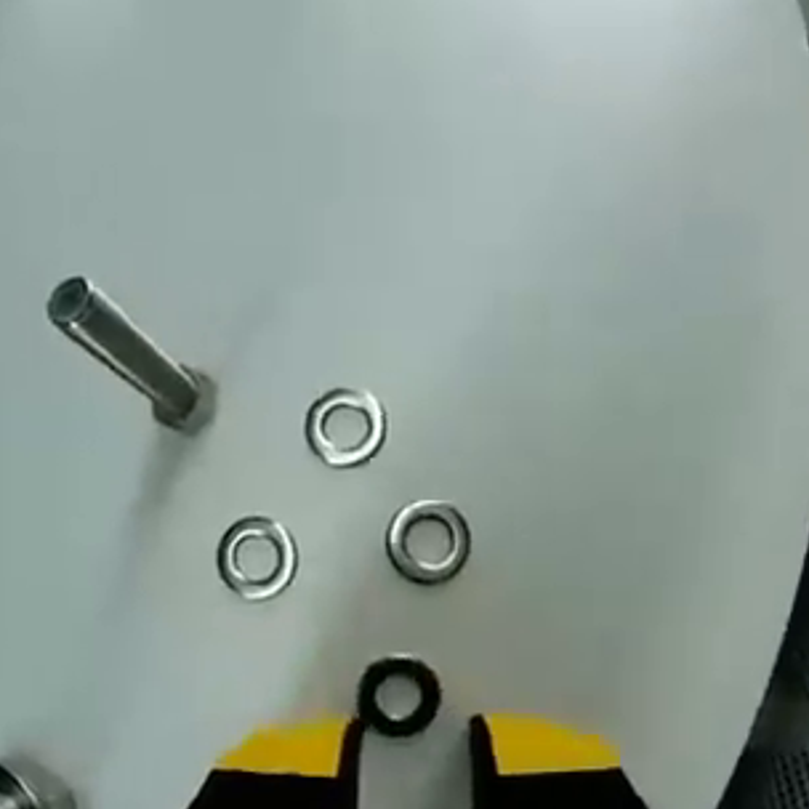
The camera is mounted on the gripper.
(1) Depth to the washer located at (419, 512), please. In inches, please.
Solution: 5.3 inches.
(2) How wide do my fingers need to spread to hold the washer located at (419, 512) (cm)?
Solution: 2.0 centimeters.
